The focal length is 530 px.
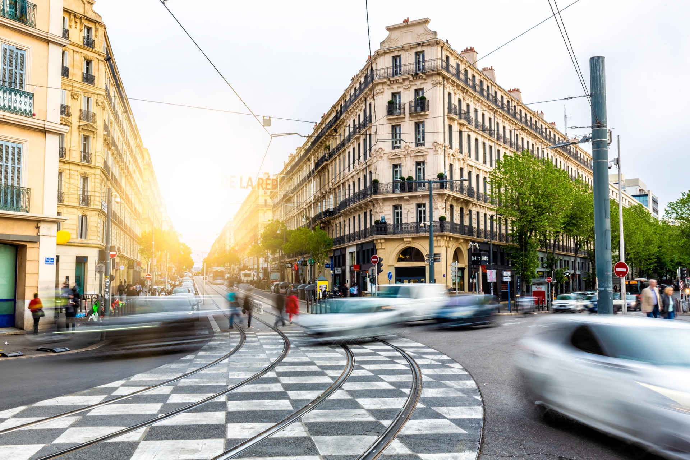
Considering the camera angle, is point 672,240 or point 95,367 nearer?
point 95,367

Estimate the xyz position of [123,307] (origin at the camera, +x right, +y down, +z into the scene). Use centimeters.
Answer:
(-735, 258, 1742)

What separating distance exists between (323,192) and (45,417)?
5138 centimetres

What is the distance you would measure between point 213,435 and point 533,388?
4013 mm

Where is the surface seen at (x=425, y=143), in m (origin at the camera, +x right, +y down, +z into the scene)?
(6.12, -6.59, 40.06)

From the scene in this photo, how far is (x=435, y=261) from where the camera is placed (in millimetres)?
34312

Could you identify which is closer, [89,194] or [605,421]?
[605,421]

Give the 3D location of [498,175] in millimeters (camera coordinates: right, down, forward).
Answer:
(12420, -4362, 42375)

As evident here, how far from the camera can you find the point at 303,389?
8812 mm

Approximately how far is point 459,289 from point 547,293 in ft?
21.7

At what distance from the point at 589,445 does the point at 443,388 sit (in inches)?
134

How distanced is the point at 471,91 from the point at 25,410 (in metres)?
41.9

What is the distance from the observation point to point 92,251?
3762cm

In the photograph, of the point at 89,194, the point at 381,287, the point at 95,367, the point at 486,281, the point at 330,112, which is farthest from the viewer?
the point at 330,112

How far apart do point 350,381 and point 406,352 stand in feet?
13.9

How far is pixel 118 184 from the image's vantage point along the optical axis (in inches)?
1852

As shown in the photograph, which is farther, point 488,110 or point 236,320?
point 488,110

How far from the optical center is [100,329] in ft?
48.5

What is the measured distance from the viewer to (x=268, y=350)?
14109mm

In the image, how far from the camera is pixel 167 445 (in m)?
5.75

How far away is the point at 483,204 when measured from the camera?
45094mm

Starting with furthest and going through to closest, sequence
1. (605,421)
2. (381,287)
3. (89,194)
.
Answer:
(89,194)
(381,287)
(605,421)

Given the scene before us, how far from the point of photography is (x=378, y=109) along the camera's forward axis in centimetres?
4197
